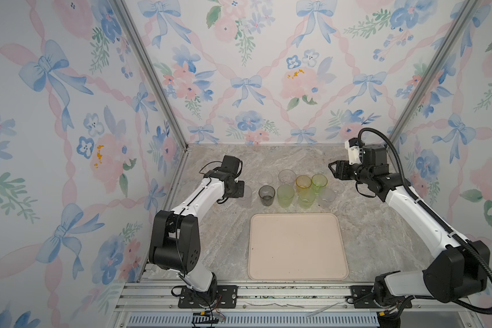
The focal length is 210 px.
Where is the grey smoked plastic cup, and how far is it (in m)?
(267, 194), 1.042 m
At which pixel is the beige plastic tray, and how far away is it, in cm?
(283, 246), 86.9 cm
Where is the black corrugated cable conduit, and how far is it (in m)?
(434, 214), 0.480 m
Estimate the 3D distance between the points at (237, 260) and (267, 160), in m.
0.54
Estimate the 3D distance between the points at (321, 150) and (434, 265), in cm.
85.5
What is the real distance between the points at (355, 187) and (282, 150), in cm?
57.5
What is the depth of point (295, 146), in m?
1.25
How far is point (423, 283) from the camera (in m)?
0.48
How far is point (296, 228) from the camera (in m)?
0.92
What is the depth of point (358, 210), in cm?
98.6
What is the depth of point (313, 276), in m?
0.80
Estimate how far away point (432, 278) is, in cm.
45.5
